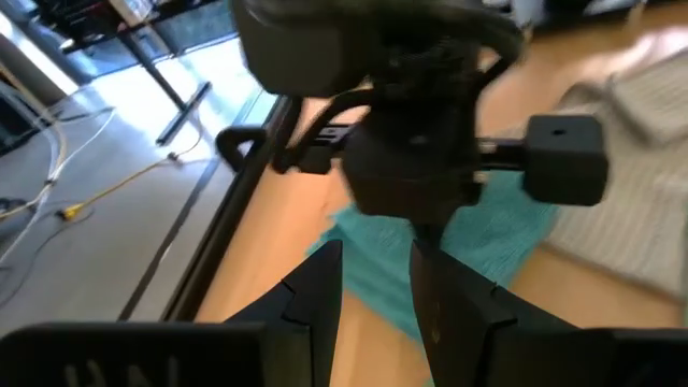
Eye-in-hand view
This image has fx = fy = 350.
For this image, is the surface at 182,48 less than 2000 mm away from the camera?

No

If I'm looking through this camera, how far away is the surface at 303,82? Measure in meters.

Roughly 0.133 m

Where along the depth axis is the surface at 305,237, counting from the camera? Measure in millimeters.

Roughly 336 mm

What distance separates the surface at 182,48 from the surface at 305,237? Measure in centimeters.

Roughly 399.3 cm

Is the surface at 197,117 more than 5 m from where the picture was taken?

No

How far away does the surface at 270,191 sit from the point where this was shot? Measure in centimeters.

Roughly 39.8 cm

